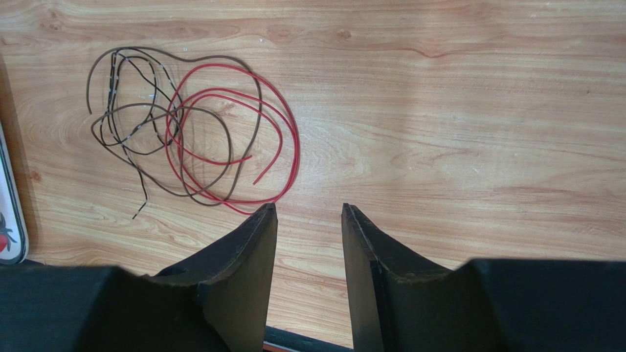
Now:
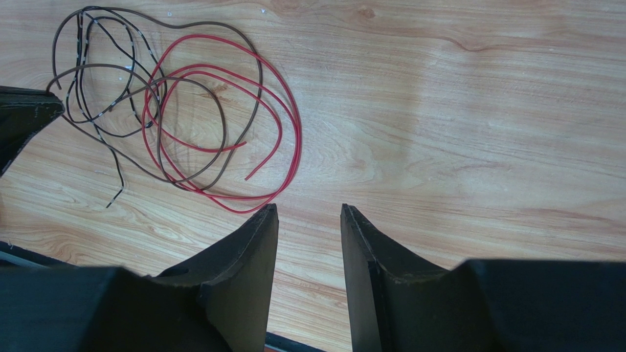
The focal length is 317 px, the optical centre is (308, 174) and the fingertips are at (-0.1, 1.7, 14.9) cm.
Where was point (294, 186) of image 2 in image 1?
[295, 186]
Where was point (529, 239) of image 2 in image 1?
[505, 216]
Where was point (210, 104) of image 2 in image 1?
[220, 121]
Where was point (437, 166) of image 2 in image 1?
[416, 157]
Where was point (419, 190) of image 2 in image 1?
[404, 180]
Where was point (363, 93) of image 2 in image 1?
[347, 100]
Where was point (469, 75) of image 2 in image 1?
[433, 77]
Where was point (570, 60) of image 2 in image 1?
[513, 58]
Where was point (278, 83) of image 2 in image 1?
[276, 98]
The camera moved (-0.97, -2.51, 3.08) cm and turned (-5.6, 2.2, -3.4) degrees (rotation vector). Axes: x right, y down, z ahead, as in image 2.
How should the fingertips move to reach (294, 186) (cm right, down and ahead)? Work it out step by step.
Match in image 1: (295, 186)
Lens distortion: small
Corrected for the turn = (295, 186) rotated by (5.6, -2.2, 3.4) degrees = (283, 154)
Parallax in y = 154 - 186 = -32 px
Pixels from centre = 154 - 174 = -20 px
Depth = (focal length * move down - pixels from centre * move ahead) / parallax = (317 * (-2.51) - (-20) * 3.08) / (-32) = (-795.67 - (-61.6)) / (-32) = -734.07 / (-32) = 22.9 cm
Right of the camera = (x - centre x) * depth / focal length = (294 - 308) * 22.9 / 317 = -1.0 cm
Down from the camera = (y - centre y) * depth / focal length = (186 - 174) * 22.9 / 317 = 0.9 cm
Offset = (right, down, depth) - fingertips = (-1.0, 0.9, 22.9) - (-0.1, 1.7, 14.9) = (-0.9, -0.8, 8.0) cm
Between the fingers? no
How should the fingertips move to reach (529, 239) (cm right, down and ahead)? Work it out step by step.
Match in image 1: (505, 216)
Lens distortion: small
Corrected for the turn = (505, 216) rotated by (5.6, -2.2, 3.4) degrees = (485, 195)
Parallax in x = 485 - 529 = -44 px
Pixels from centre = 485 - 308 = 177 px
Depth = (focal length * move right - pixels from centre * move ahead) / parallax = (317 * (-0.97) - 177 * 3.08) / (-44) = (-307.49 - 545.16) / (-44) = -852.65 / (-44) = 19.4 cm
Right of the camera ~ 13.7 cm
Down from the camera ~ 4.0 cm
Offset = (right, down, depth) - fingertips = (13.7, 4.0, 19.4) - (-0.1, 1.7, 14.9) = (13.8, 2.3, 4.5) cm
Between the fingers? no
